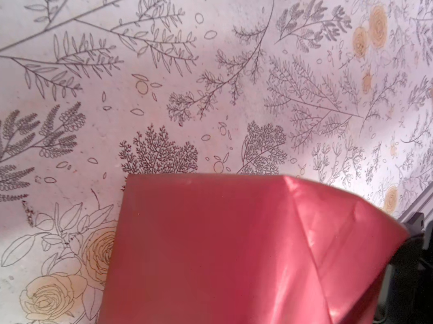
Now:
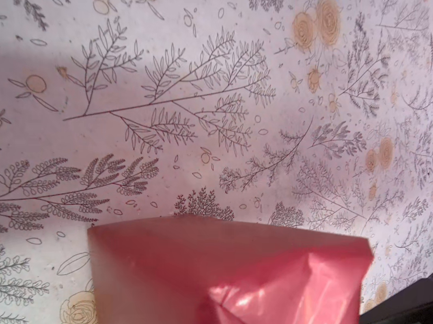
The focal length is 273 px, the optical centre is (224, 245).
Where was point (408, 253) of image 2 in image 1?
[418, 147]
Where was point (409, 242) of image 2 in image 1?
[418, 133]
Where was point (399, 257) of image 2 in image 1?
[408, 154]
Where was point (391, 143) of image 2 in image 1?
[384, 13]
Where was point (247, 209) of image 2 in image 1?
[212, 139]
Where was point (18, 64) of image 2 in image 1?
out of view
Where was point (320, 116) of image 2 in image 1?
out of view
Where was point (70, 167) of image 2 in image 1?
out of view
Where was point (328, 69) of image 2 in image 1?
out of view
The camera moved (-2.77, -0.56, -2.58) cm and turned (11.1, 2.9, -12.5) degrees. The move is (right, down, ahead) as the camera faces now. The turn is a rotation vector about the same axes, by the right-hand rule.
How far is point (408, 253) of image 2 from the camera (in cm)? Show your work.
Same point in image 1: (418, 147)
Lens distortion: small, but non-square pixels can throw off triangulation
Depth ≈ 47.8 cm
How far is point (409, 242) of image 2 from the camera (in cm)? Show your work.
Same point in image 1: (418, 133)
Lens distortion: small, but non-square pixels can throw off triangulation
Depth ≈ 47.3 cm
